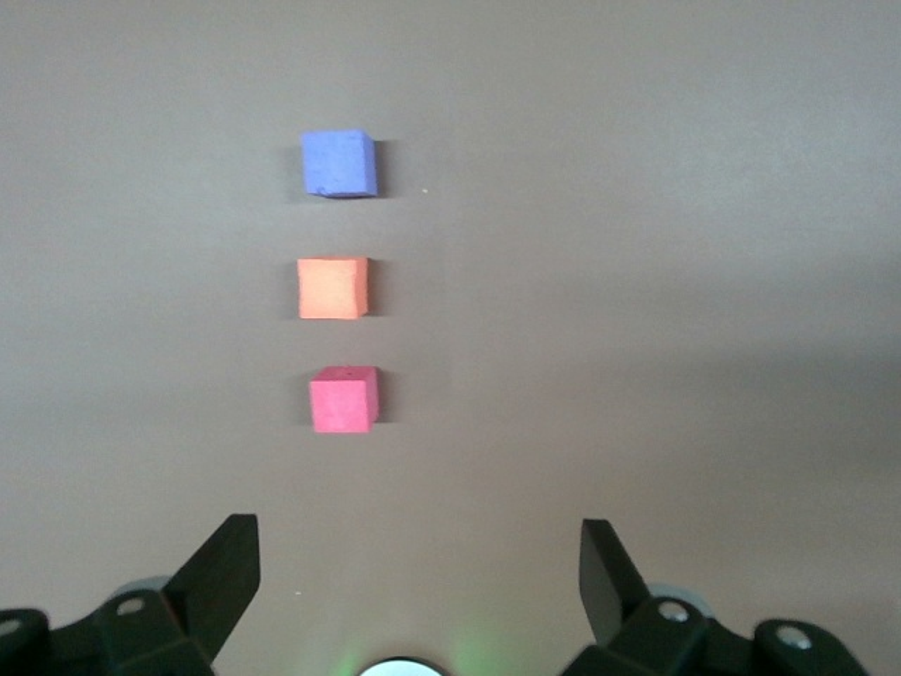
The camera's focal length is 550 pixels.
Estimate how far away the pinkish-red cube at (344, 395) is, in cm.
60.7
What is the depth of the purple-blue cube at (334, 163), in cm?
55.8
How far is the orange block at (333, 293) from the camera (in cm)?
56.8
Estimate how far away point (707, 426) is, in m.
0.630
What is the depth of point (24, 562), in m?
0.708
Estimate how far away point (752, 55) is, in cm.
54.8
